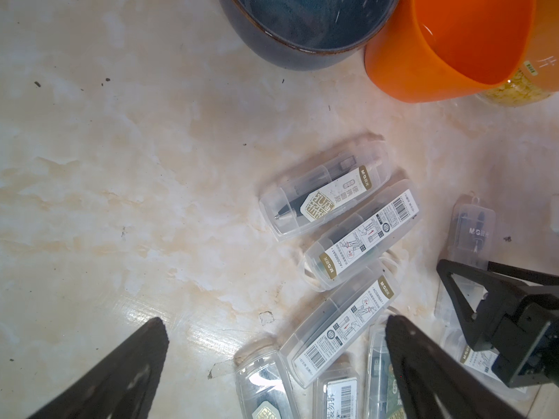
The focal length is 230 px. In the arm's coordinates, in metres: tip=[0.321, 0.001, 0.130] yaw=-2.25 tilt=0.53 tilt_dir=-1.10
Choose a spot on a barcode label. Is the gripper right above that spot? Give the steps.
Barcode label: pixel (400, 207)
Spot straight below the gripper: (243, 262)
Offset right in the image ≈ 0.149 m
Offset up in the image ≈ 0.046 m
Image right, in the arm's axes = (cos(yaw), sin(yaw)) = (cos(-2.25), sin(-2.25)) = (-0.628, -0.778)
Image up, in the arm's axes = (-sin(yaw), cos(yaw)) = (0.778, -0.628)
Move = offset right × image right + offset up × image up = 0.149 × (-0.628, -0.778) + 0.046 × (0.778, -0.628) = (-0.058, -0.145) m
New position = tip + move = (0.321, 0.001) + (-0.058, -0.145) = (0.263, -0.144) m
Length of the move = √((-0.058)² + (-0.145)²) = 0.156 m
Lined up (within 0.02 m)? 0.156 ≥ 0.02, so no
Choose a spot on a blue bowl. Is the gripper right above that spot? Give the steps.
Blue bowl: pixel (302, 34)
Spot straight below the gripper: (243, 262)
Offset right in the image ≈ 0.052 m
Offset up in the image ≈ 0.191 m
Image right, in the arm's axes = (cos(yaw), sin(yaw)) = (cos(-2.25), sin(-2.25)) = (-0.628, -0.778)
Image up, in the arm's axes = (-sin(yaw), cos(yaw)) = (0.778, -0.628)
Move = offset right × image right + offset up × image up = 0.052 × (-0.628, -0.778) + 0.191 × (0.778, -0.628) = (0.116, -0.160) m
New position = tip + move = (0.321, 0.001) + (0.116, -0.160) = (0.437, -0.159) m
Length of the move = √(0.116² + (-0.160)²) = 0.198 m
Lined up (within 0.02 m)? 0.198 ≥ 0.02, so no
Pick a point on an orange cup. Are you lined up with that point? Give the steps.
Orange cup: pixel (428, 58)
Spot straight below the gripper: (243, 262)
Offset right in the image ≈ 0.122 m
Offset up in the image ≈ 0.145 m
Image right, in the arm's axes = (cos(yaw), sin(yaw)) = (cos(-2.25), sin(-2.25)) = (-0.628, -0.778)
Image up, in the arm's axes = (-sin(yaw), cos(yaw)) = (0.778, -0.628)
Move = offset right × image right + offset up × image up = 0.122 × (-0.628, -0.778) + 0.145 × (0.778, -0.628) = (0.036, -0.186) m
New position = tip + move = (0.321, 0.001) + (0.036, -0.186) = (0.357, -0.185) m
Length of the move = √(0.036² + (-0.186)²) = 0.189 m
Lined up (within 0.02 m)? 0.189 ≥ 0.02, so no
